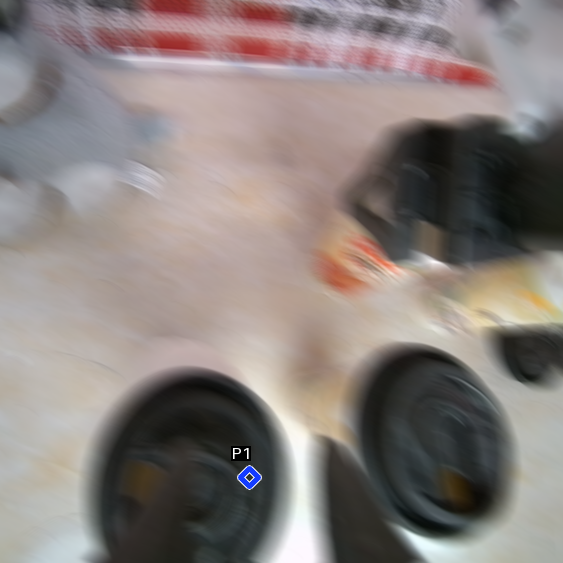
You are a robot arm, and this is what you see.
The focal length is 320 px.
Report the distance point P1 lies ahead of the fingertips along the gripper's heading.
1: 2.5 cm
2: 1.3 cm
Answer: 1
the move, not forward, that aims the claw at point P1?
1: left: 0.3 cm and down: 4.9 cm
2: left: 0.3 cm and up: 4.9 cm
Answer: 1
